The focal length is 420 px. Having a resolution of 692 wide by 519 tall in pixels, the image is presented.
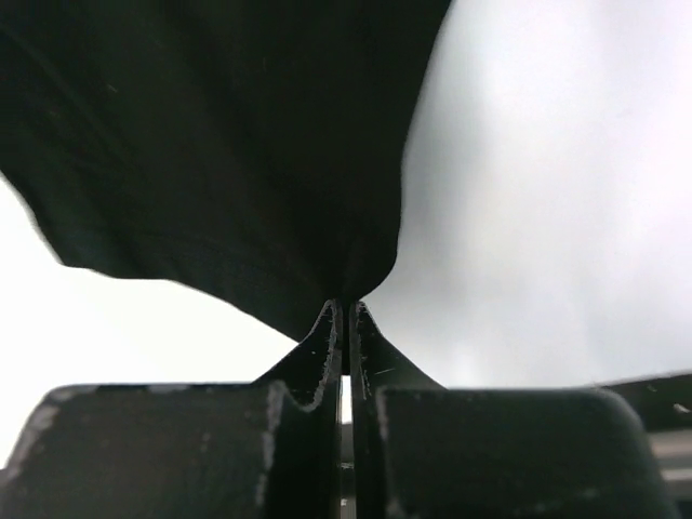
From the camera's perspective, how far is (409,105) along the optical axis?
0.437 ft

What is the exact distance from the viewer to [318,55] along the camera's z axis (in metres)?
0.131

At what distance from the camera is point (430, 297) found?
160 millimetres

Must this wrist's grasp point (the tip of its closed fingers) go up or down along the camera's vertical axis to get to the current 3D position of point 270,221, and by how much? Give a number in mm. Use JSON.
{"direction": "up", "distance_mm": 32}

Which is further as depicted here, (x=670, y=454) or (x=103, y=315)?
(x=103, y=315)

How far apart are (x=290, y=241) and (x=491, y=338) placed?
8.4 cm

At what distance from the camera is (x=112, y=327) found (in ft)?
0.699

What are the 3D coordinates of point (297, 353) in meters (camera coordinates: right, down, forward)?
(-0.012, 0.021, 0.098)

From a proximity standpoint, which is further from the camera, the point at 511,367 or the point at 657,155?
the point at 511,367

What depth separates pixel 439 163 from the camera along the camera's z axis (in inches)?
5.60

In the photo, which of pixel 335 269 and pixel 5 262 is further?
pixel 5 262

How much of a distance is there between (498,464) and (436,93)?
12.6 centimetres

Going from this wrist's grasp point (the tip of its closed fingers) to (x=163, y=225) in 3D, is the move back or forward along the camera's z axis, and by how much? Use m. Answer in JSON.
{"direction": "forward", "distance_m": 0.025}

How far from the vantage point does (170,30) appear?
138mm

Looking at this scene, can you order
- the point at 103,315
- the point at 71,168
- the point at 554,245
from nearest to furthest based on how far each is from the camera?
the point at 554,245 < the point at 71,168 < the point at 103,315

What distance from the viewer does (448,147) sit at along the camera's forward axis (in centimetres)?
14.0

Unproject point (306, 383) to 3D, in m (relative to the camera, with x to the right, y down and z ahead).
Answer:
(-0.008, 0.023, 0.079)

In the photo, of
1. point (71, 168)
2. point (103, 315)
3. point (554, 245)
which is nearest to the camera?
point (554, 245)

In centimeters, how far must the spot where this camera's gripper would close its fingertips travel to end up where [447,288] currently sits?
3.8

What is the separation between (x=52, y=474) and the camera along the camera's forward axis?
1.20 inches

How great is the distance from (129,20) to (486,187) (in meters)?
0.132

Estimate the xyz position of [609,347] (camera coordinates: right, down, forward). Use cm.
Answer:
(9.1, 3.0, 14.8)

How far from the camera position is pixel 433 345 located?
0.546 feet

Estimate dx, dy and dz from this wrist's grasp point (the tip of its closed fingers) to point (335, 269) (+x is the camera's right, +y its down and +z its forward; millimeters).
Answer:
(-5, -14, 11)

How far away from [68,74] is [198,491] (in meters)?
0.178

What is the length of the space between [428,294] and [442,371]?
0.111ft

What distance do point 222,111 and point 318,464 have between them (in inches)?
4.97
